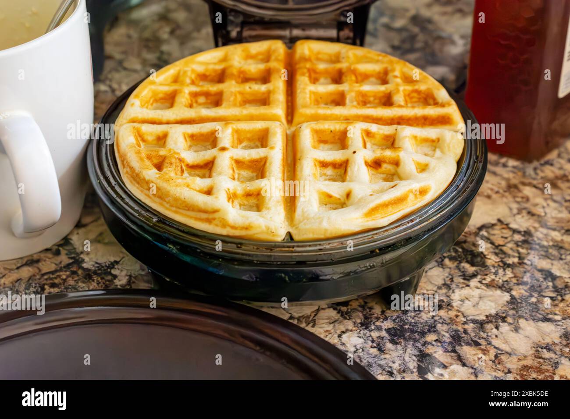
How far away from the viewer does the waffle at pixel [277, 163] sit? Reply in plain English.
The waffle at pixel [277, 163] is at a depth of 17.6 in.
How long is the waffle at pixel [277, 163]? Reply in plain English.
Judging from the image, the waffle at pixel [277, 163] is about 7.1 in long.
